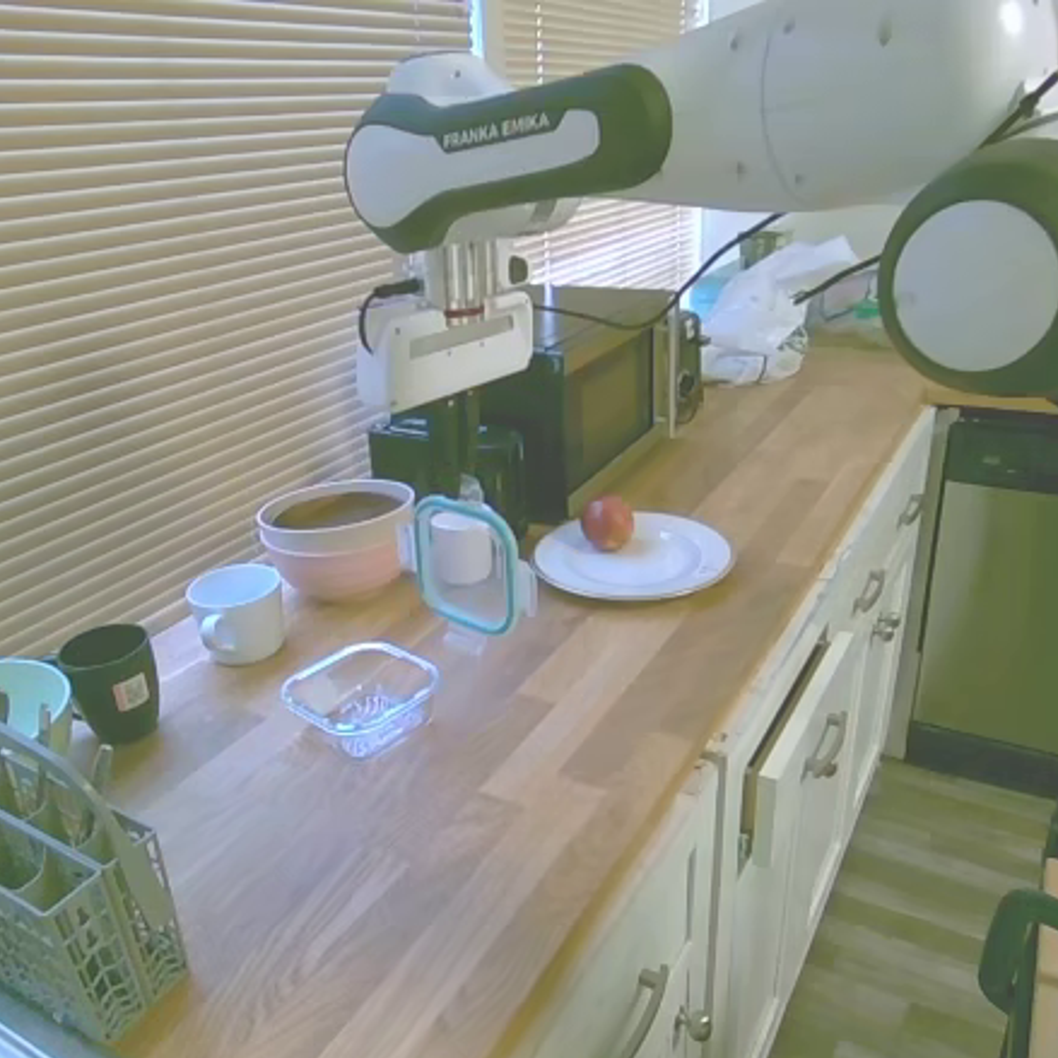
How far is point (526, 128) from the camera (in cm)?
54.1
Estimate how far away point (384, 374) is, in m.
0.743
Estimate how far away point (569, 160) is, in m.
0.533
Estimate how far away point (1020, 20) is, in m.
0.412
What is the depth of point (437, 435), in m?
0.844
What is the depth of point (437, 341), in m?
0.784
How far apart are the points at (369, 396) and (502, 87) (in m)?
0.244
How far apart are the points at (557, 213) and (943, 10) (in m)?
0.317
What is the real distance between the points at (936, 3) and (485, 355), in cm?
46.8
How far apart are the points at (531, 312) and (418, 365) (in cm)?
15.0
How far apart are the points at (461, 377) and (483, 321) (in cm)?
5.4
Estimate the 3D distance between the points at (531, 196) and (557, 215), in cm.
14.3
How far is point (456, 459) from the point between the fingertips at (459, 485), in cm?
3.5
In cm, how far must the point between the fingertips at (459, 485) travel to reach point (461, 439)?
4.8
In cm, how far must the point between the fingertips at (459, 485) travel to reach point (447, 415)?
7.7
